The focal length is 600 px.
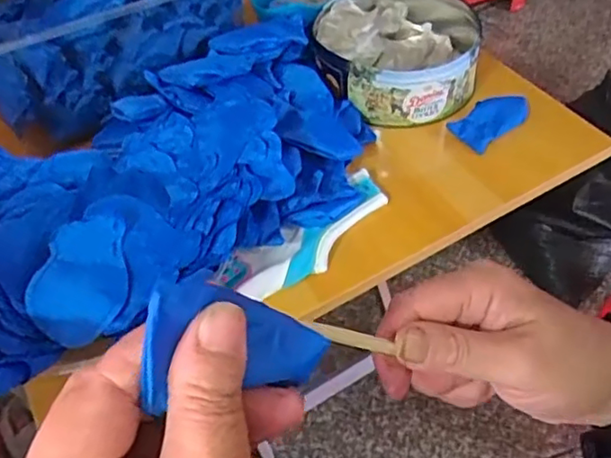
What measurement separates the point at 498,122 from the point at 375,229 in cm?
17.7

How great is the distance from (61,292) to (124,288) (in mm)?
45

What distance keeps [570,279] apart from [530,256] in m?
0.083

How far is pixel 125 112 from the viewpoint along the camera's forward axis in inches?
23.57

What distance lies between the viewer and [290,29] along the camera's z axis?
65.5 cm

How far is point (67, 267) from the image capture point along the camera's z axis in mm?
495

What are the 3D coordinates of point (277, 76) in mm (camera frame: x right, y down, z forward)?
(-27, -165, 649)

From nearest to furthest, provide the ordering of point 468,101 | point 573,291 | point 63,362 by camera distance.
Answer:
point 63,362 → point 468,101 → point 573,291

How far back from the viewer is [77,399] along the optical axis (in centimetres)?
17.5

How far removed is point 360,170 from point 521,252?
0.550 meters

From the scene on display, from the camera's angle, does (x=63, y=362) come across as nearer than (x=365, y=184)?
Yes

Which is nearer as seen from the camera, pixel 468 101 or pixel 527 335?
pixel 527 335

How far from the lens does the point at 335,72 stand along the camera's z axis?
2.114ft

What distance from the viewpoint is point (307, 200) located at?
22.42 inches

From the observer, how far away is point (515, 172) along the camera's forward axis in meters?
0.617

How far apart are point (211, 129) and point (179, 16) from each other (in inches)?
6.04

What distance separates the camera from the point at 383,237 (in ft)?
1.943

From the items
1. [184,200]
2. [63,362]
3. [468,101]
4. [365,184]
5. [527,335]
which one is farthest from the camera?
[468,101]

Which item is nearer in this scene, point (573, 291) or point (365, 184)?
point (365, 184)

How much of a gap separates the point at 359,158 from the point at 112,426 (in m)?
0.470

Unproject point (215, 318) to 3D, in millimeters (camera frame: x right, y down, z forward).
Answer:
(-26, 27, 187)

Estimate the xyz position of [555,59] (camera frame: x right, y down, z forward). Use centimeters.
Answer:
(64.1, -43.2, 147.5)

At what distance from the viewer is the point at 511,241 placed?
1.023 m
